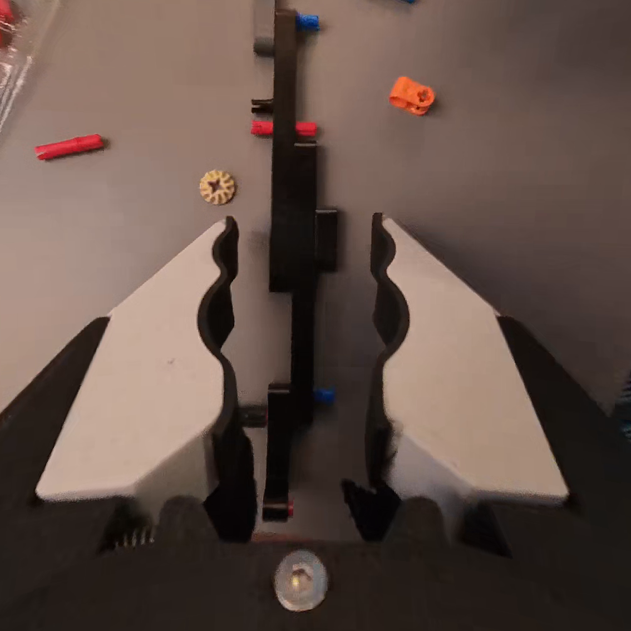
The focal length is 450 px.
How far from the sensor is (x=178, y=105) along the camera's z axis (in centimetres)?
15.8

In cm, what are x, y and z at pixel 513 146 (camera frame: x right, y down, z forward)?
(7.4, -6.5, 16.5)

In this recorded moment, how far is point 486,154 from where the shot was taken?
0.164 meters

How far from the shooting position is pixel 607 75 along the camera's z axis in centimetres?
16.4

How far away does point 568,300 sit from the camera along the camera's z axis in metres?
0.170

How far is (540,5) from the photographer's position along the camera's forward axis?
0.161 metres

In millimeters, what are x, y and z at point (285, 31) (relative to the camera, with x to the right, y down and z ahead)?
(-11, -104, 151)

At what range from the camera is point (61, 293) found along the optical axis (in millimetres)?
162

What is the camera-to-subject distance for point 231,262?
0.414 feet

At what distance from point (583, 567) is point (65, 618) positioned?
59mm

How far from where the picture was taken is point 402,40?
160 mm

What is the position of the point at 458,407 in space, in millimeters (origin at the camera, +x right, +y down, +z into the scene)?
(23, 14, 76)

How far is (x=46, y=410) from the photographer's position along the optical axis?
0.242ft
